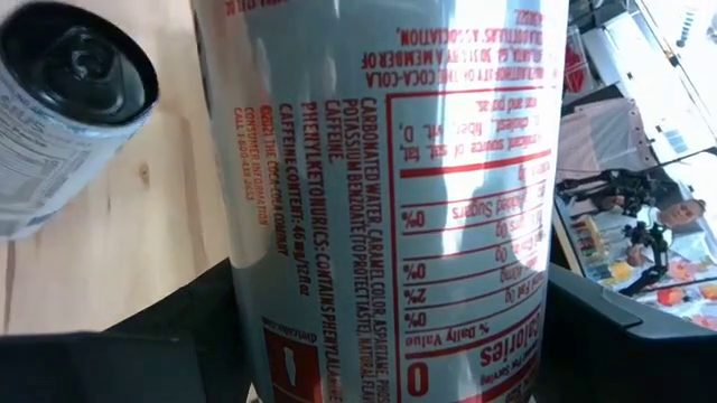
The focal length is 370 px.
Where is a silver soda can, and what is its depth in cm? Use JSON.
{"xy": [384, 99], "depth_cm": 5.4}
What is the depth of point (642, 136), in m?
2.677
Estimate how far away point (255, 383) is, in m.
0.074
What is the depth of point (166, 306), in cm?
6.6
